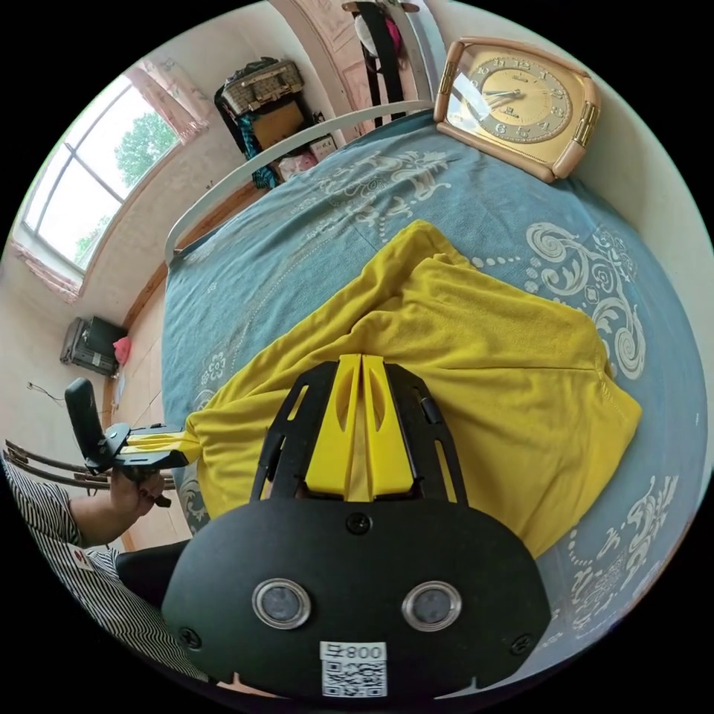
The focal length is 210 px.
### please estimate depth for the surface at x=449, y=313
It's roughly 0.207 m from the lens.

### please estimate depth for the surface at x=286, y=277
It's roughly 0.317 m from the lens.

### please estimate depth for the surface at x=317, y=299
It's roughly 0.288 m from the lens.

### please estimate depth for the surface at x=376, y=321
It's roughly 0.221 m from the lens.

